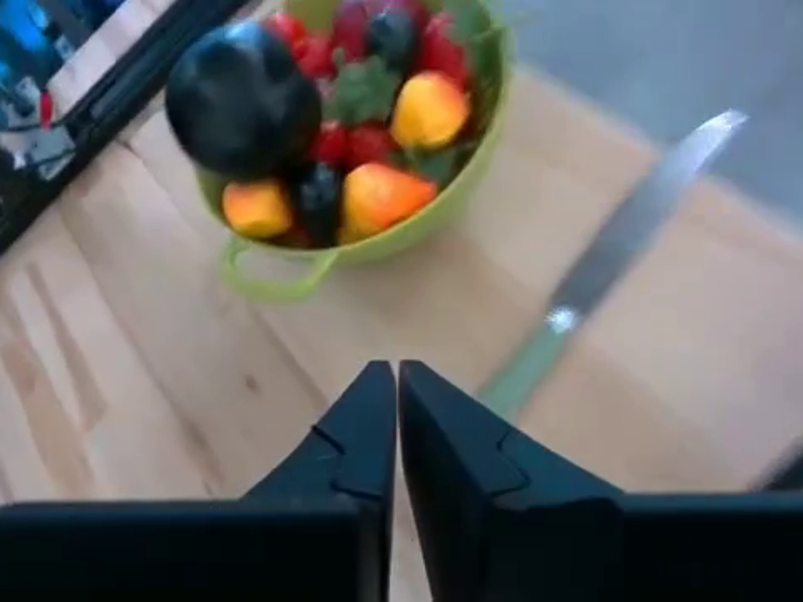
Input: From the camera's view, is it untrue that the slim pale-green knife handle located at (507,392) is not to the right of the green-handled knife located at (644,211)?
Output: no
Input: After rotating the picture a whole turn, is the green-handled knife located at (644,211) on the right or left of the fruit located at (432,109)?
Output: right
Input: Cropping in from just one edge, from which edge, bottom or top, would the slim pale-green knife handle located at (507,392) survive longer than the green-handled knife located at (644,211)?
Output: top
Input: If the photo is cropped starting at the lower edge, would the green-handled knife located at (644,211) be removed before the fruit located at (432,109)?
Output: yes
